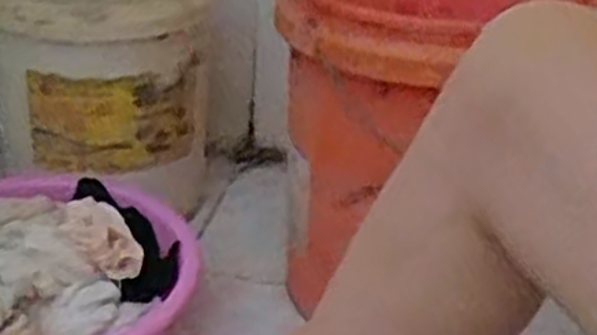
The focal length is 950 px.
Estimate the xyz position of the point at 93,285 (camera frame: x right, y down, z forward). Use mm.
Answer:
(-194, 112, 902)

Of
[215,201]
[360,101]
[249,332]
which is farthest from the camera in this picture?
[215,201]

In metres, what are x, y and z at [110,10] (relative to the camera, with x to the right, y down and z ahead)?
(-0.197, -0.165, 0.993)

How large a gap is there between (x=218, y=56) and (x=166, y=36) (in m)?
0.121

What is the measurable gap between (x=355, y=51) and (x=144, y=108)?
33.9 cm

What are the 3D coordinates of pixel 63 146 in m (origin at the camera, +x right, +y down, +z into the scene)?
(-0.262, -0.023, 1.058)

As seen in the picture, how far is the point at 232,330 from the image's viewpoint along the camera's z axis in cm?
96.6

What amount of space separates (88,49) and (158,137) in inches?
5.54

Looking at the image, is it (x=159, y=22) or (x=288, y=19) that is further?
(x=159, y=22)

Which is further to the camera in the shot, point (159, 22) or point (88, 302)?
point (159, 22)

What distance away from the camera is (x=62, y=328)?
0.868m

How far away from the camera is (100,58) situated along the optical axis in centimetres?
101.7

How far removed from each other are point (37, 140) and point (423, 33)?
1.525ft

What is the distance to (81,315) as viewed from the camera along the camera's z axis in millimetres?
885

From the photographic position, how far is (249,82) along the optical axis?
1.284m

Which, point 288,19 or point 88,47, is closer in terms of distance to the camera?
point 288,19

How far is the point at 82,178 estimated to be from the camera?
106.6cm

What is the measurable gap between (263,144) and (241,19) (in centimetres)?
24.4

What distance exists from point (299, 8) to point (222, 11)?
9.71 inches

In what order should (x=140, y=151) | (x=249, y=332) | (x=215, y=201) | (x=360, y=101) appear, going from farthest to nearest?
(x=215, y=201) → (x=140, y=151) → (x=249, y=332) → (x=360, y=101)

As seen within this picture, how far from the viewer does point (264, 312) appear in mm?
1012

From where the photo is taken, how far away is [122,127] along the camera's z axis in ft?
3.491

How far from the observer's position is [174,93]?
1101 millimetres
